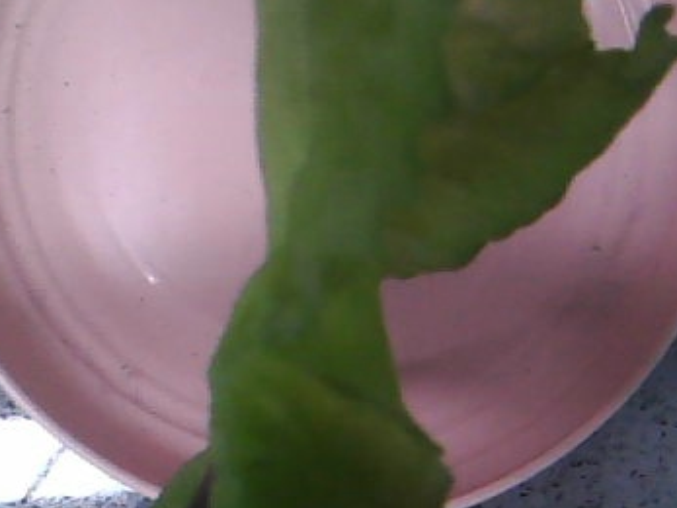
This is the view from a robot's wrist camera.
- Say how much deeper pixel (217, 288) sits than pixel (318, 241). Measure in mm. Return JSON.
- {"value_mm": 160}
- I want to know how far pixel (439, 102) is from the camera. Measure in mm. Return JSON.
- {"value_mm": 98}
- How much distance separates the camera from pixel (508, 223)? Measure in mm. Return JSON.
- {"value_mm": 105}
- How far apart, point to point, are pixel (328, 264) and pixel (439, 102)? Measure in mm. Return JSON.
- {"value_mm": 22}
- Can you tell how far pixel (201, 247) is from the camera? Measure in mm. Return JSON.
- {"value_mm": 247}
